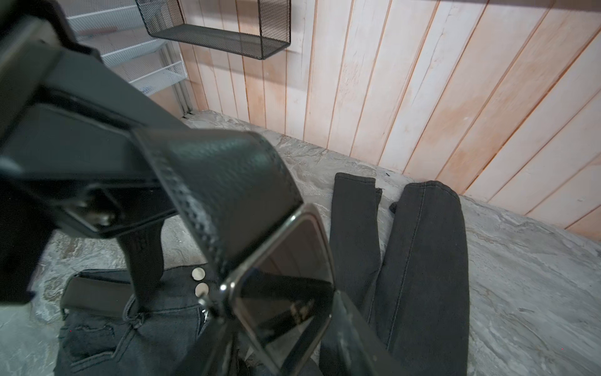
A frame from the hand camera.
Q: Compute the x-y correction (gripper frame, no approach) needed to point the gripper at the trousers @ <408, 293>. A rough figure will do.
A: 196 mm right; 215 mm down
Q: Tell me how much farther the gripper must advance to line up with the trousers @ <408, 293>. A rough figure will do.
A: about 175 mm
